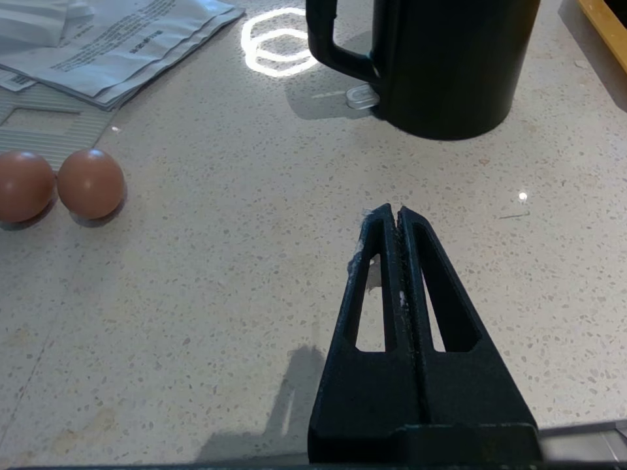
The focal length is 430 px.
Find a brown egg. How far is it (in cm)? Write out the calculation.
Position in the image: (17, 177)
Edges: (15, 151), (15, 222)
Size in pixels = 222 - 151 = 71 px
Actual size: about 5.6 cm
Distance = focal length * actual size / size in pixels = 430 * 5.6 / 71 = 33.9 cm
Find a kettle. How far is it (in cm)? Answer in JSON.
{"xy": [441, 66], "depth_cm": 33.1}
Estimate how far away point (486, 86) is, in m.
0.348
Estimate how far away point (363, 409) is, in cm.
7.7
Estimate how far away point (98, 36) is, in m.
0.472
